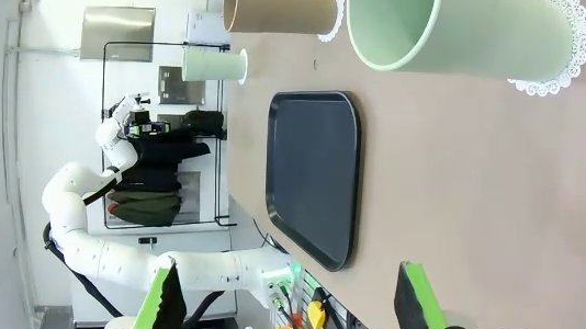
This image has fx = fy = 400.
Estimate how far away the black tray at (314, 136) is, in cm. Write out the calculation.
True span: about 26.3 cm
Opposite edges: (309, 254), (316, 93)
Apparent span = sqrt((316 - 309)^2 + (254 - 93)^2) = 161 px
Distance from the camera = focal length * true span / apparent span = 400 * 26.3 / 161 = 65.3 cm
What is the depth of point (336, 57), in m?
0.578
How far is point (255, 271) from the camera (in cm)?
105.0
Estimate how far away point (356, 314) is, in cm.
53.0
